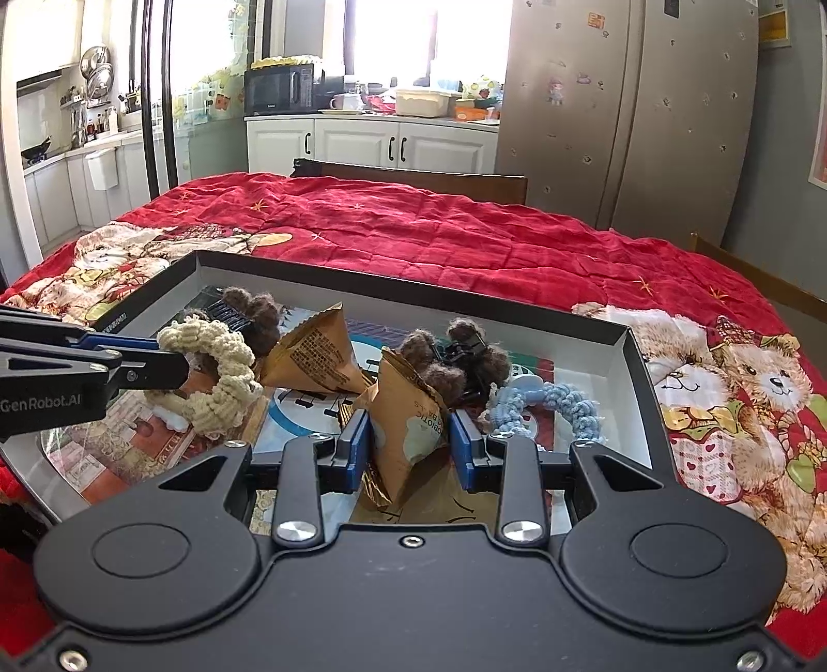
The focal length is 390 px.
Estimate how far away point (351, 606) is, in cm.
3.9
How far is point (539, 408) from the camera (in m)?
0.199
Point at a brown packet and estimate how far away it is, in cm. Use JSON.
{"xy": [314, 357], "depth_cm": 18.7}
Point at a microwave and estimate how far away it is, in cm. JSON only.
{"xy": [274, 89], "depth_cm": 165.7}
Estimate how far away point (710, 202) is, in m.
1.006
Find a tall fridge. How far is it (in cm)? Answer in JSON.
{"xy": [627, 108], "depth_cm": 96.8}
